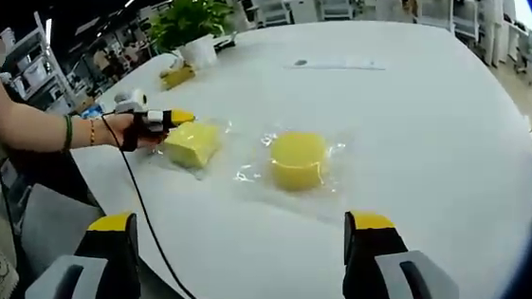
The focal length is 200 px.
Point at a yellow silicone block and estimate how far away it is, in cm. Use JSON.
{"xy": [299, 163], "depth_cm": 23.7}
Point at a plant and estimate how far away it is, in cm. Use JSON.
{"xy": [192, 19], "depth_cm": 68.3}
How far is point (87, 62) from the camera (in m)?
4.25
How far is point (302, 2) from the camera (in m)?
2.59
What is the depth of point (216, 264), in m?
0.20
